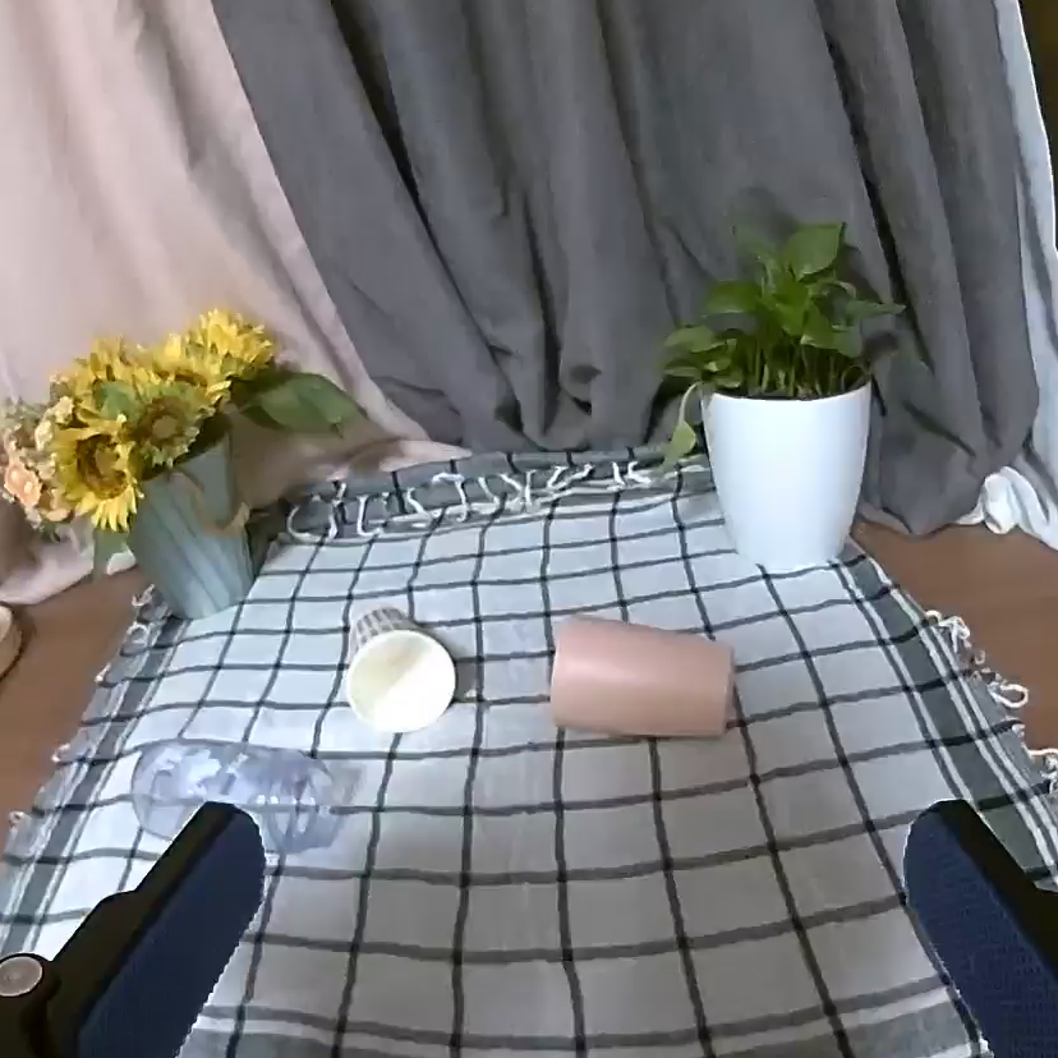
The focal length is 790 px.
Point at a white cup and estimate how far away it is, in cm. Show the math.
Location: (396, 665)
Opposite edges: (346, 669), (454, 669)
Span in pixels = 454 - 346 = 108 px
Real span ≈ 7.3 cm
Depth = focal length × real span / span in pixels = 790 × 7.3 / 108 = 53.4 cm
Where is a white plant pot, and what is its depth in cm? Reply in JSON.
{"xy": [787, 458], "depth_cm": 58.2}
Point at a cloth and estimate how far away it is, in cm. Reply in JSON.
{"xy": [546, 958], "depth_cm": 36.9}
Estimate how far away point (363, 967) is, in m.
0.373
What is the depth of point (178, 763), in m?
0.427
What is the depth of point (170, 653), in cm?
65.9
